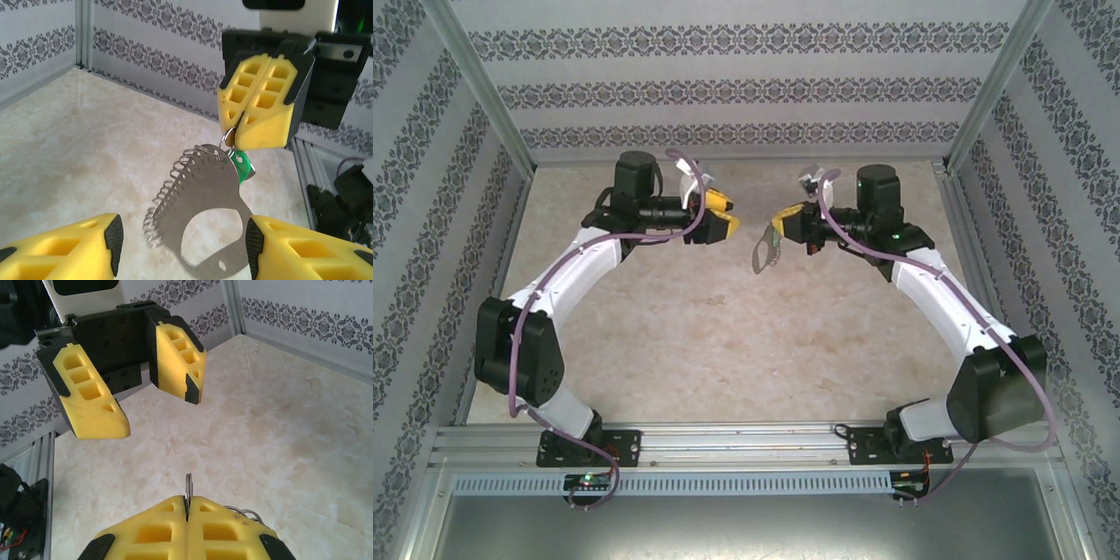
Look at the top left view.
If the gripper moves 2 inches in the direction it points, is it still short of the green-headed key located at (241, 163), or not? Yes
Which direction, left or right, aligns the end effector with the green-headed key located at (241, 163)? For alignment with the green-headed key located at (241, 163), the direction of travel is right.
